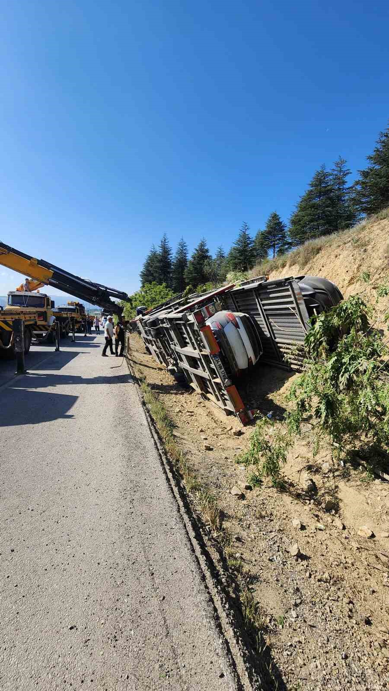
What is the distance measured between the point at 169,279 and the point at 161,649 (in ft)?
159

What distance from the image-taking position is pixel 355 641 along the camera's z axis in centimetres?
179

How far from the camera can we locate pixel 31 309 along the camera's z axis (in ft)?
39.0

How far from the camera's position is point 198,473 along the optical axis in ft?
12.1

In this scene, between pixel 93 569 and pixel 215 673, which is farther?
pixel 93 569

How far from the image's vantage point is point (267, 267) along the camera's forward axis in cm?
1731

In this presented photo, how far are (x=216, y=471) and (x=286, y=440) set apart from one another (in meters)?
0.98

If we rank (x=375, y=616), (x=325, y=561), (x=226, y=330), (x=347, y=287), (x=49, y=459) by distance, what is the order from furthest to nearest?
(x=347, y=287), (x=226, y=330), (x=49, y=459), (x=325, y=561), (x=375, y=616)

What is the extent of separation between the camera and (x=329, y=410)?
2.79m

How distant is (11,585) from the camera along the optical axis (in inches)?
77.6

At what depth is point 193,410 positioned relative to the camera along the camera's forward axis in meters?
6.45

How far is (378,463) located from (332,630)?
1.78 m

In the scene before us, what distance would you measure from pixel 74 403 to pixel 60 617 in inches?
178

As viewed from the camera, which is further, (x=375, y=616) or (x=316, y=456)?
(x=316, y=456)

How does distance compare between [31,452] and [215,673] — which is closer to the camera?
[215,673]

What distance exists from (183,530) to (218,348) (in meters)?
3.27

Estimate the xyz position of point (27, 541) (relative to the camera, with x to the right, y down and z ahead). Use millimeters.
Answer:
(-1321, 1550, 2348)

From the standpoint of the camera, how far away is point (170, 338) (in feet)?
26.8

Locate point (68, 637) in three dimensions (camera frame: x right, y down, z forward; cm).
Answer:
(-70, 162, 165)

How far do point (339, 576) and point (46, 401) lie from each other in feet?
18.1

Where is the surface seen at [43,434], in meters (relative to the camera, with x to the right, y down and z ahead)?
(-2.25, 1.32, 4.42)

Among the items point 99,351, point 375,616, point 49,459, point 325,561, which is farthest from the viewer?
point 99,351

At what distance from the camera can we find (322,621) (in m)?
1.91
